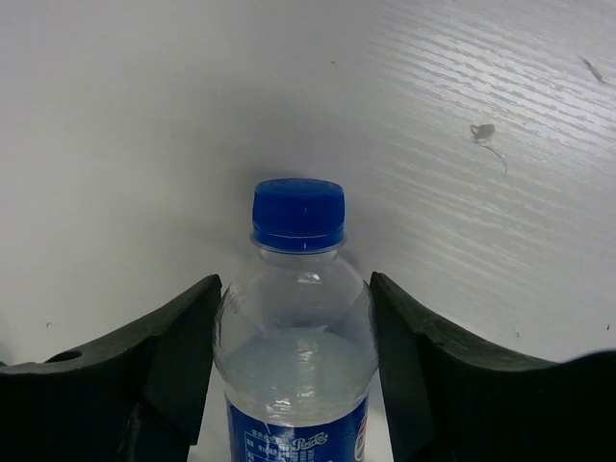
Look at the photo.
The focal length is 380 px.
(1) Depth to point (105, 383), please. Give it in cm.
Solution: ~6.5 centimetres
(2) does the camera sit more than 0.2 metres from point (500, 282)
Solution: no
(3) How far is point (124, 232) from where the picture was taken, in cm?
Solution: ~18.1 centimetres
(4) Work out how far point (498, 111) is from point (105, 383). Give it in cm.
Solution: ~15.1 centimetres
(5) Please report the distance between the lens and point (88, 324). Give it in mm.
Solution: ~201 millimetres
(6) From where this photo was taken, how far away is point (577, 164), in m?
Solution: ~0.144 metres
